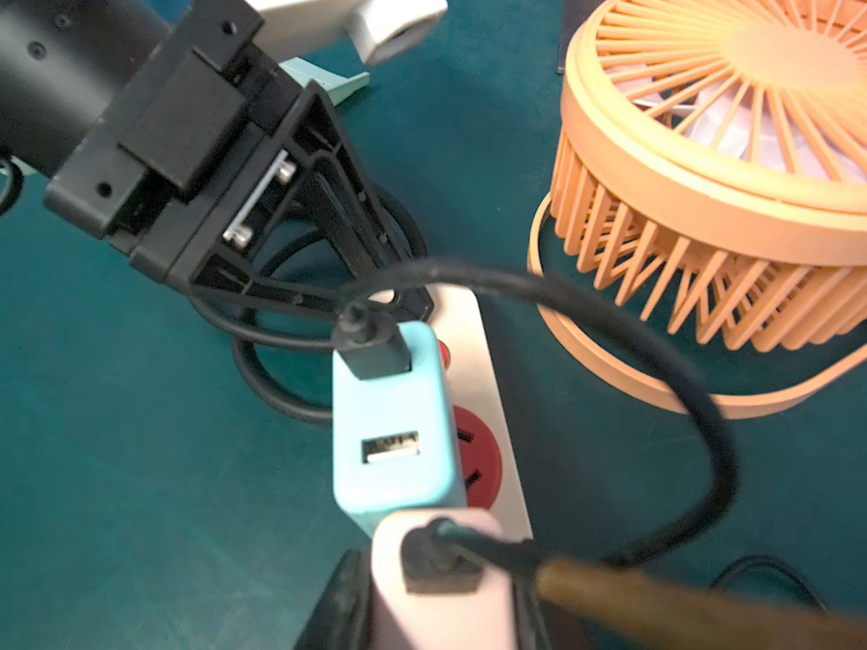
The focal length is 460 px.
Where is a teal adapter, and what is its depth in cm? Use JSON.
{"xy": [394, 444], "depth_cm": 9.3}
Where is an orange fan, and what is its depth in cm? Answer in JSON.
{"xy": [797, 147], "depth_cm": 13.9}
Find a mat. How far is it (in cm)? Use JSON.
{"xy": [56, 430], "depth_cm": 20.5}
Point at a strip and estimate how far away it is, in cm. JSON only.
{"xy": [486, 372], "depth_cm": 18.9}
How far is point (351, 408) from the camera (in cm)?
9.6
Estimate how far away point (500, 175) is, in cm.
27.2
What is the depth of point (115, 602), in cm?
16.8
